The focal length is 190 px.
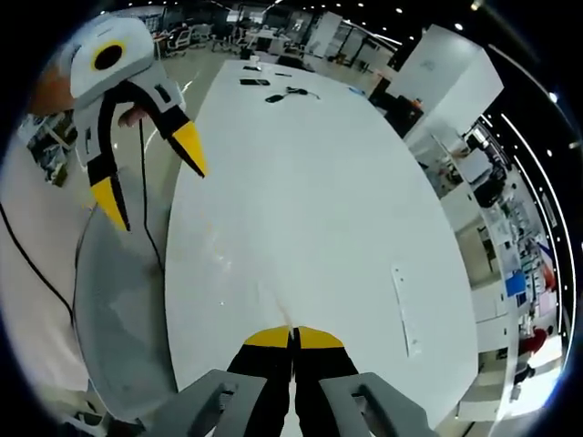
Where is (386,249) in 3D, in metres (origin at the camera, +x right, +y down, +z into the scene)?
(0.281, 0.050, 0.525)

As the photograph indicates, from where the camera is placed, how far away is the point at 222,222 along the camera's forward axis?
1.336 feet

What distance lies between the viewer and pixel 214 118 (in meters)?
0.559

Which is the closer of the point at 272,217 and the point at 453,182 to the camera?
the point at 272,217

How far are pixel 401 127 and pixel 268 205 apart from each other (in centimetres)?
246.1

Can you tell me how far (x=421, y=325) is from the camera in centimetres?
44.7

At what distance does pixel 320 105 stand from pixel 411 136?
1948 mm

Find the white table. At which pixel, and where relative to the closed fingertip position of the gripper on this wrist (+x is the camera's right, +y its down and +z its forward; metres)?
[319,164], offset (0.075, -0.281, 0.467)

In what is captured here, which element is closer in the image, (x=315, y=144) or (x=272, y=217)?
(x=272, y=217)

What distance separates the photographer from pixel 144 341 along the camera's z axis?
0.221 m

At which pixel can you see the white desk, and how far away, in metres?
(319, 182), 0.556 metres

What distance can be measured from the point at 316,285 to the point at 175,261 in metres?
0.306

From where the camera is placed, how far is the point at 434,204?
0.786 meters

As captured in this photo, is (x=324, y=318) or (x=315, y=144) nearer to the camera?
(x=324, y=318)

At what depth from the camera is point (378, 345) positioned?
0.385 m

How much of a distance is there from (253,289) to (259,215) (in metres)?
0.172

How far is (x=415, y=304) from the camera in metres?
0.474

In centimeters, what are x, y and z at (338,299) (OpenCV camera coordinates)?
(10.4, 15.0, 41.2)

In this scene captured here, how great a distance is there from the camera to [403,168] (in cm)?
80.9
